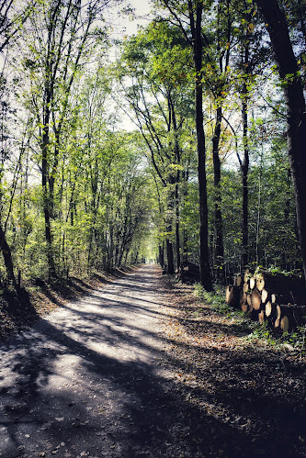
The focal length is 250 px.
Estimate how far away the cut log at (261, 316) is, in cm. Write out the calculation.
Endpoints: (261, 310), (261, 324)
Physical span ≈ 36.4 cm
Span in the image = 324 - 310 = 14 px
Depth = focal length · physical span / span in the image = 250 · 36.4 / 14 = 650.0 cm
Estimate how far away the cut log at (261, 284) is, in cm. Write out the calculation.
Endpoints: (260, 277), (260, 291)
Physical span ≈ 38.8 cm
Span in the image = 291 - 277 = 14 px
Depth = focal length · physical span / span in the image = 250 · 38.8 / 14 = 692.9 cm
